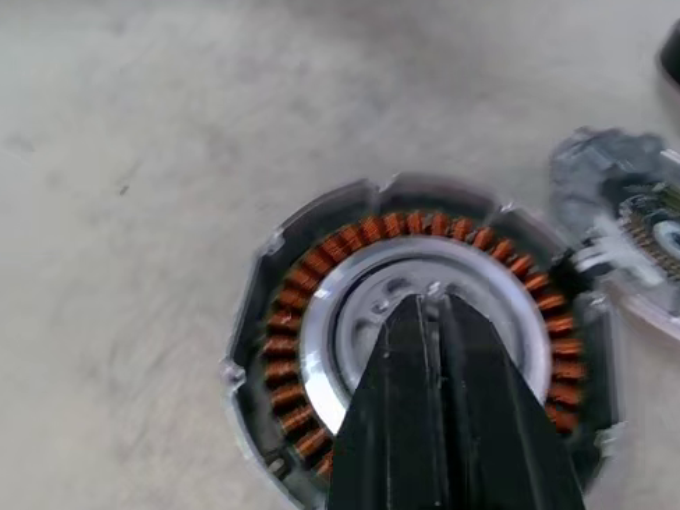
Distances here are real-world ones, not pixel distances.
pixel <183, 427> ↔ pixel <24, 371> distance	1.6 in
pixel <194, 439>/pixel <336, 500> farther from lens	Pixel <194, 439>
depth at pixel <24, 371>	5.4 in
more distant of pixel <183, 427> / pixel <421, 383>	Pixel <183, 427>
